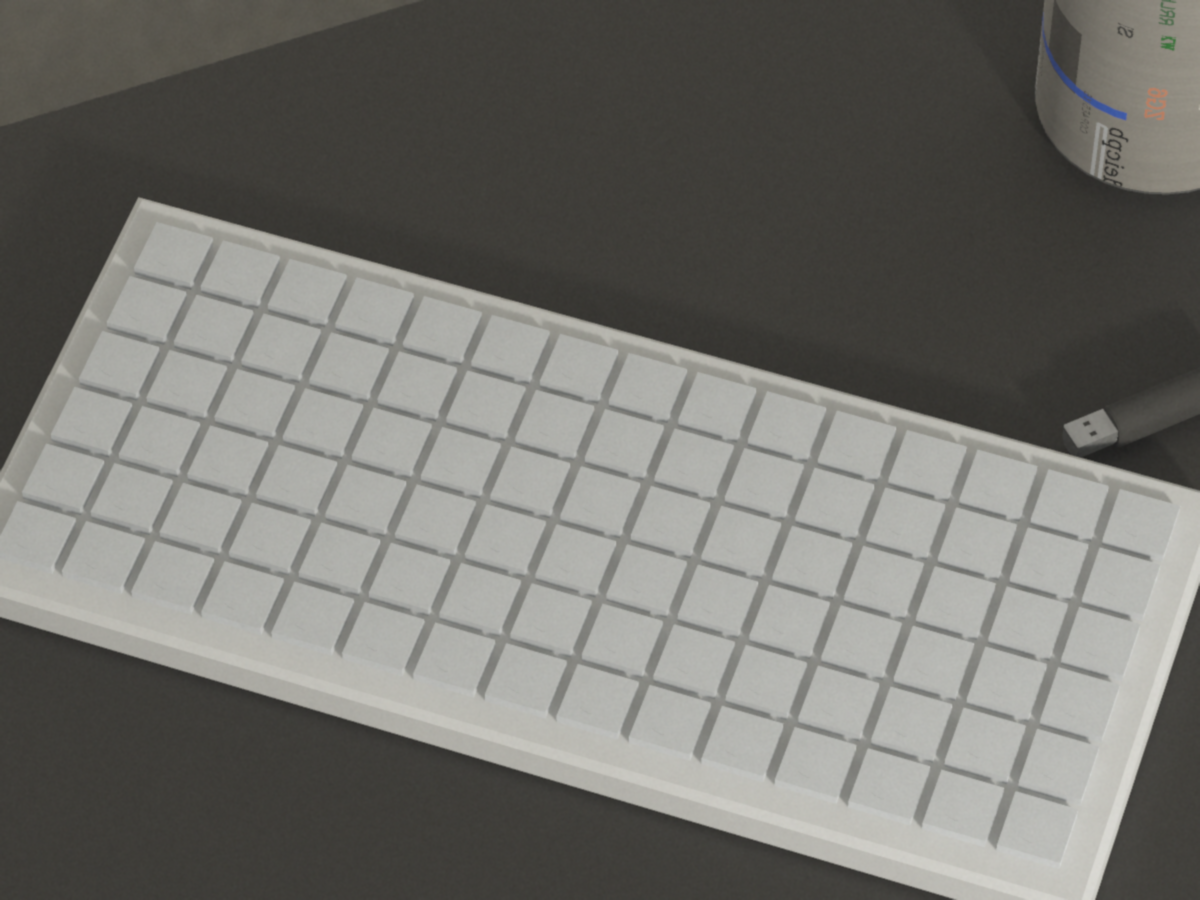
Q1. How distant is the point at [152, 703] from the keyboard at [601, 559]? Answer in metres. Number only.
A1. 0.12

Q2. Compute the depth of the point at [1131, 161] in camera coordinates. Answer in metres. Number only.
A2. 1.32

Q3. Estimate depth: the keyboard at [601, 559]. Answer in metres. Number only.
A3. 1.25

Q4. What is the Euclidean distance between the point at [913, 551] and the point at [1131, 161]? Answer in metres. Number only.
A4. 0.14

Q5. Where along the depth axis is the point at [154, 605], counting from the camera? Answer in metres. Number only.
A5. 1.25

